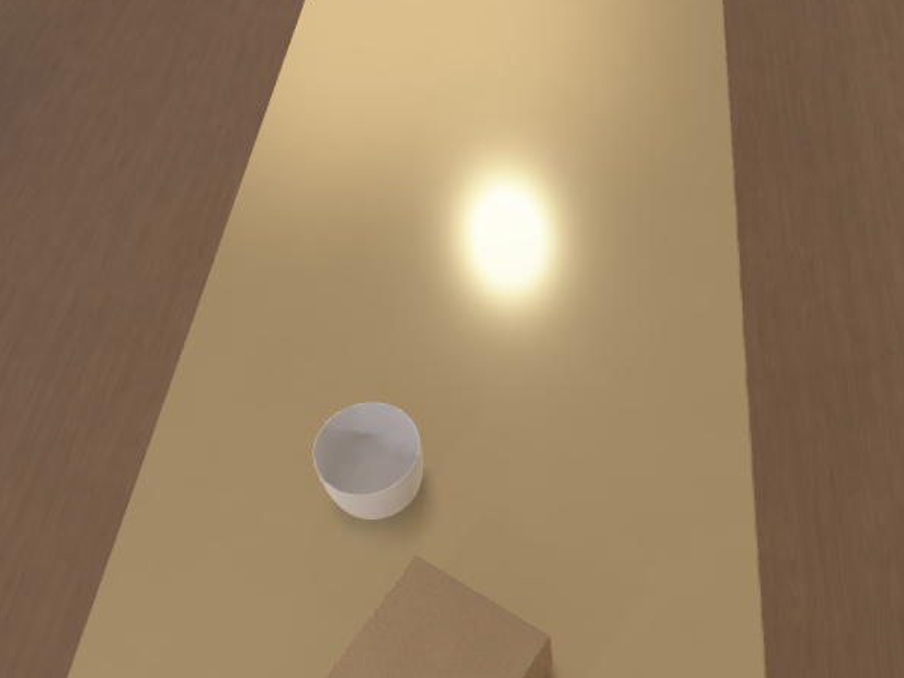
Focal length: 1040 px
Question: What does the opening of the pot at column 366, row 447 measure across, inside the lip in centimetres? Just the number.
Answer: 10.4

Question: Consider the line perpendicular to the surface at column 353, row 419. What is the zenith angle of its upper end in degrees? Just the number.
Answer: 87

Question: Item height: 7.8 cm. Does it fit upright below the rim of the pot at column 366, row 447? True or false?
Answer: False

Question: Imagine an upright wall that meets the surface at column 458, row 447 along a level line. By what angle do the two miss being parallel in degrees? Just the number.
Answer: 90

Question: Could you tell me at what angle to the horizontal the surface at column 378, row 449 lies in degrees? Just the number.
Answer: 0

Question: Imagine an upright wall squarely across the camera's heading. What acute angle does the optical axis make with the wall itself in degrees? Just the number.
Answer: 38

